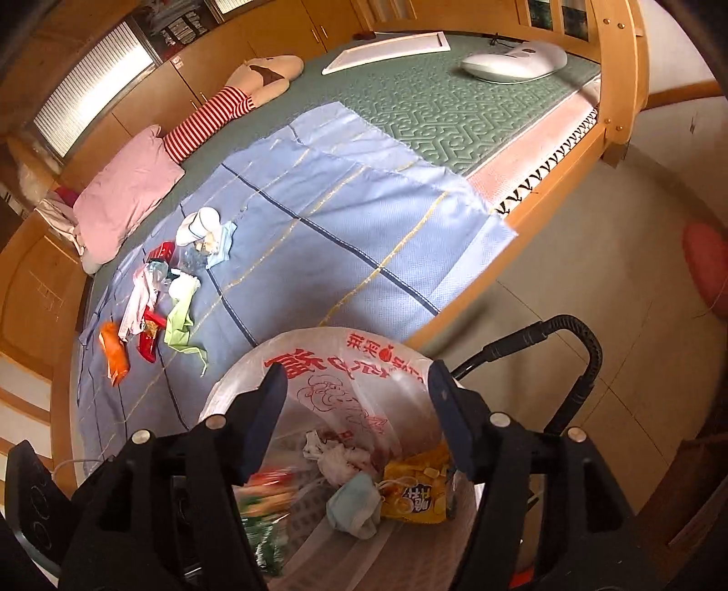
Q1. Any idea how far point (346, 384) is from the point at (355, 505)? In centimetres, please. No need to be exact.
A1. 15 cm

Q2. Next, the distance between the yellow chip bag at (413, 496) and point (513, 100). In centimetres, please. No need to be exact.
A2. 69 cm

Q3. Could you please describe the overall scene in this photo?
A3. The photo shows a bedroom with a wooden-framed bed, covered by a green quilted mat with a blue striped cloth spread over part of it. A pink pillow, a red-and-white striped item and a small pile of wrappers and other litter lie on the bed. In the foreground, two dark gripper jaws are above a bin lined with a whitish plastic bag that has some rubbish inside.

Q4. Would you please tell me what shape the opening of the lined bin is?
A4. The opening of the bin looks round.

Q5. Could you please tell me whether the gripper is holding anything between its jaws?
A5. No, the gripper's jaws are apart with nothing held between them.

